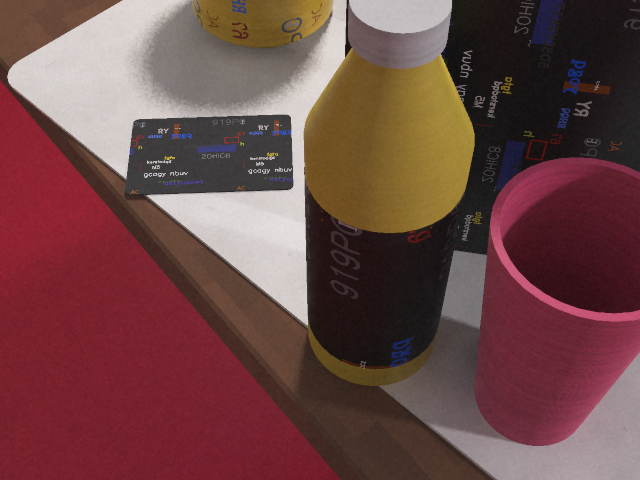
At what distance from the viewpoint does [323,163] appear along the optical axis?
28.6cm

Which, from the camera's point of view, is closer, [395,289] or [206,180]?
[395,289]

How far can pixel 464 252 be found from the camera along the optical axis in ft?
1.394

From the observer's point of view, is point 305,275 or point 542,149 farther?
point 305,275

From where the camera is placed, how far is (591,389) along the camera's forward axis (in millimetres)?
315

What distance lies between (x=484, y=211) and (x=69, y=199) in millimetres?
1290

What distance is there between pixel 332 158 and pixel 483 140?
10.4 cm

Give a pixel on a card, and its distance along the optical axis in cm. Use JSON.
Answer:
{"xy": [210, 155], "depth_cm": 46.3}

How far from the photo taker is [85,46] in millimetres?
517

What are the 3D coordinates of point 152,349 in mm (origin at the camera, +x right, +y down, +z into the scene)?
(-265, 173, 1387)

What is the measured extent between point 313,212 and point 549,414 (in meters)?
0.120

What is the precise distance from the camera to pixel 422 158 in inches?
10.87

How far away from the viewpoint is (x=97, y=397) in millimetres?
1336

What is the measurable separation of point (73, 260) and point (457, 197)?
1.283 metres

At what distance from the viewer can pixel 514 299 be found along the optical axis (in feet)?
0.937

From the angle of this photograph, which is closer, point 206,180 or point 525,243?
point 525,243

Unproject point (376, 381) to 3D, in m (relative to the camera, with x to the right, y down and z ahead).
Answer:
(0.024, 0.061, 0.378)

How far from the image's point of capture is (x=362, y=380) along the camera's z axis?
0.378m
